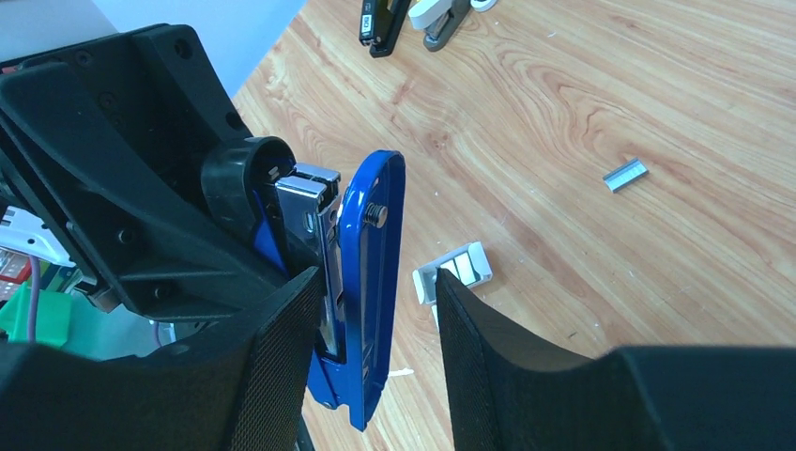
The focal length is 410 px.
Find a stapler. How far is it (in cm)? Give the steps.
Position in the image: (379, 21)
Edge pixels: (359, 29), (400, 29)
Apparent size = 400 - 359 = 41 px
Real size ≈ 5.0 cm
Distance from the camera = focal length · real size / apparent size = 410 · 5.0 / 41 = 50.0 cm
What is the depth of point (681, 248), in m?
0.254
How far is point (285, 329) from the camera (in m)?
0.090
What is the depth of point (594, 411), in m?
0.034
